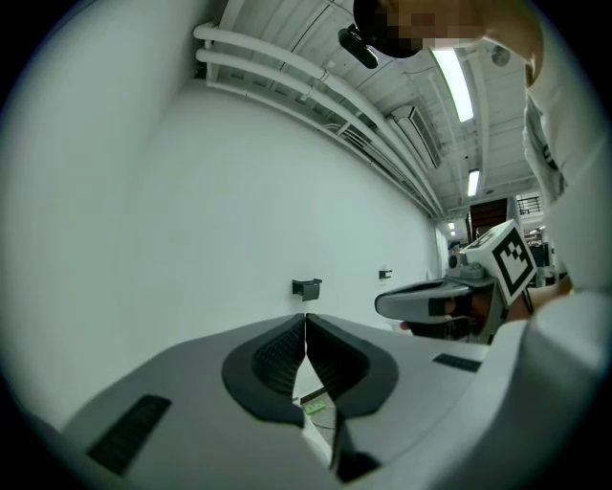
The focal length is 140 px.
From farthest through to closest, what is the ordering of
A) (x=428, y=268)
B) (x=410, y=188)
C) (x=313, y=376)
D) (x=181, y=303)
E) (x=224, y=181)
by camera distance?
(x=428, y=268) > (x=410, y=188) > (x=313, y=376) > (x=224, y=181) > (x=181, y=303)

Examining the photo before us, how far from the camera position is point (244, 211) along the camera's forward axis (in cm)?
82.1

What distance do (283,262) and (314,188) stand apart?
656 mm

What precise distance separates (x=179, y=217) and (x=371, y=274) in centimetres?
166.6

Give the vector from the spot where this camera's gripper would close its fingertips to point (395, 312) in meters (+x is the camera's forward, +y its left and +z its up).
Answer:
(0.010, -0.080, -0.014)

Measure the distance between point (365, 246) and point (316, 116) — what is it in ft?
5.129

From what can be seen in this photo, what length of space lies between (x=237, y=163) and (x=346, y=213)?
3.284ft

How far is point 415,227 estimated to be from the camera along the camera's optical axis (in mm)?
2491

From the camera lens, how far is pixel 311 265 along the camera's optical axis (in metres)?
1.037

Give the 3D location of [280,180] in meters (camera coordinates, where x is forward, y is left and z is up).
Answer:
(0.981, 0.179, 0.457)

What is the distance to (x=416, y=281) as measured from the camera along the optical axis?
2258 mm

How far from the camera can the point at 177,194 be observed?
61.5 centimetres

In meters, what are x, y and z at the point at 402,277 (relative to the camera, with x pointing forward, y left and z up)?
(1.888, -1.437, -0.496)

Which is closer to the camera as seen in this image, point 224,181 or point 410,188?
point 224,181

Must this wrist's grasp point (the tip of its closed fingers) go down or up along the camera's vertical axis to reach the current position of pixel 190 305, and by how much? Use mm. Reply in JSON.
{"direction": "down", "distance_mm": 270}

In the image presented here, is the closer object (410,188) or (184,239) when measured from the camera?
(184,239)

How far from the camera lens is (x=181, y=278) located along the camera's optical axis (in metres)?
0.596

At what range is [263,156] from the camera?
925 mm

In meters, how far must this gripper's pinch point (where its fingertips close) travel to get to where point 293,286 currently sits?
0.861

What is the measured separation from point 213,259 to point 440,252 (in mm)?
5851

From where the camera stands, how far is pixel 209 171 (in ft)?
2.369

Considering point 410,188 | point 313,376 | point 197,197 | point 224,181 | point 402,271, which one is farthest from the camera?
point 410,188

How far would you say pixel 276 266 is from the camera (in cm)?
89.6

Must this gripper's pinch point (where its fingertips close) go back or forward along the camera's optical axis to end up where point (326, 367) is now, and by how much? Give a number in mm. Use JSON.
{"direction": "back", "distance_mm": 34}

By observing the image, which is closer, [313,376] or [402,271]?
[313,376]

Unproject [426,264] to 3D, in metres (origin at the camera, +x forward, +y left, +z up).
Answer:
(2.785, -2.848, -0.489)

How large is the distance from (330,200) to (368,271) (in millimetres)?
819
